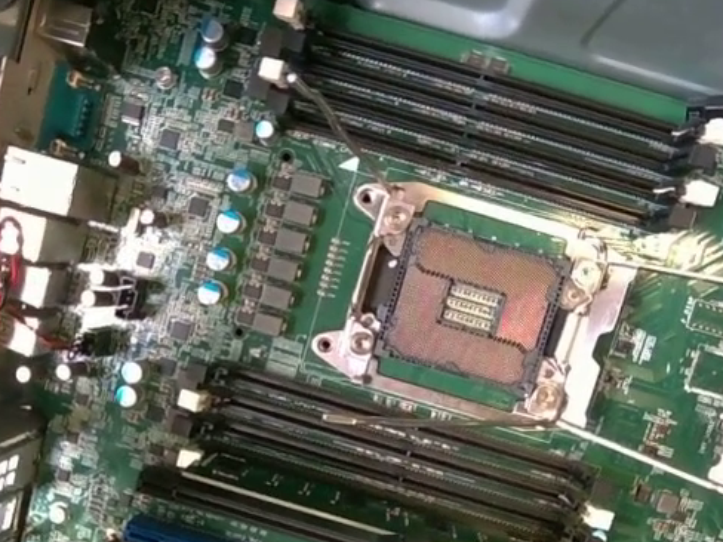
The CPU socket near [467, 323] measures 8.6 cm across.
In this image, the depth of the CPU socket near [467, 323] is roughly 21.4 cm.
